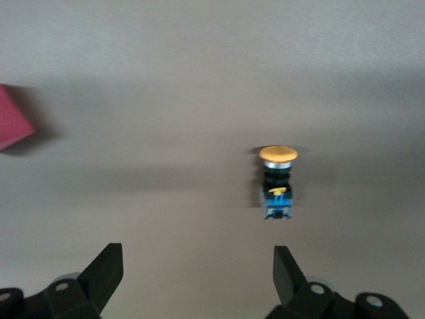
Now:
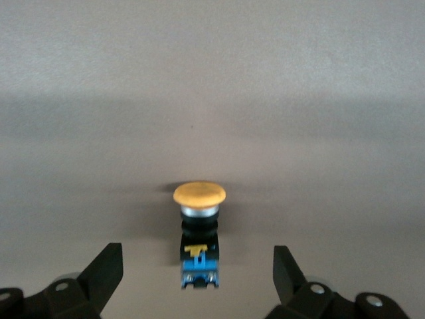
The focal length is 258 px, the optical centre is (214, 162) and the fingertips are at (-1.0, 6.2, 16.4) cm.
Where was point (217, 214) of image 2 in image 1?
[291, 167]
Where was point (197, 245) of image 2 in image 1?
[279, 187]
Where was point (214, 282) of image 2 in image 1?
[287, 215]
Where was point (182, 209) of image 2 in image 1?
[265, 164]
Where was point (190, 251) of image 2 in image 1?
[274, 191]
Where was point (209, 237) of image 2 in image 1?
[285, 183]
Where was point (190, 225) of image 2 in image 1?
[272, 174]
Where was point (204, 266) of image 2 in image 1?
[281, 203]
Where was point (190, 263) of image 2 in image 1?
[271, 201]
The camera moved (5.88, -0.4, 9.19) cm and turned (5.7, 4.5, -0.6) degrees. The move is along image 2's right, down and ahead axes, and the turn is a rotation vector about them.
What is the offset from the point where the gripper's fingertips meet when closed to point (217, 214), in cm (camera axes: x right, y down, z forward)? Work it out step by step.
In image 1: (291, 167)
Lens distortion: small
Corrected for the turn = (291, 167) rotated by (-5.7, -4.5, 0.6) degrees = (270, 193)
Shift in x = 270 - 217 = 53 px
Pixels from centre = 270 - 214 = 56 px
Depth = (focal length × move right - pixels from centre × move ahead) / shift = (258 × 5.88 - 56 × 9.19) / 53 = (1517.04 - 514.64) / 53 = 1002.4 / 53 = 18.9 cm
Right of the camera = (x - centre x) × depth / focal length = (217 - 214) × 18.9 / 258 = 0.2 cm
Down from the camera = (y - centre y) × depth / focal length = (214 - 162) × 18.9 / 258 = 3.8 cm
Offset = (right, down, depth) - fingertips = (0.2, 3.8, 18.9) - (-1.0, 6.2, 16.4) = (1.2, -2.4, 2.5) cm
Between the fingers? no
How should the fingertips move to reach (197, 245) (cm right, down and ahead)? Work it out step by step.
In image 1: (279, 187)
Lens distortion: small
Corrected for the turn = (279, 187) rotated by (-5.7, -4.5, 0.6) degrees = (258, 213)
Shift in x = 258 - 197 = 61 px
Pixels from centre = 258 - 214 = 44 px
Depth = (focal length × move right - pixels from centre × move ahead) / shift = (258 × 5.88 - 44 × 9.19) / 61 = (1517.04 - 404.36) / 61 = 1112.68 / 61 = 18.2 cm
Right of the camera = (x - centre x) × depth / focal length = (197 - 214) × 18.2 / 258 = -1.2 cm
Down from the camera = (y - centre y) × depth / focal length = (245 - 162) × 18.2 / 258 = 5.9 cm
Offset = (right, down, depth) - fingertips = (-1.2, 5.9, 18.2) - (-1.0, 6.2, 16.4) = (-0.2, -0.3, 1.8) cm
Between the fingers? no
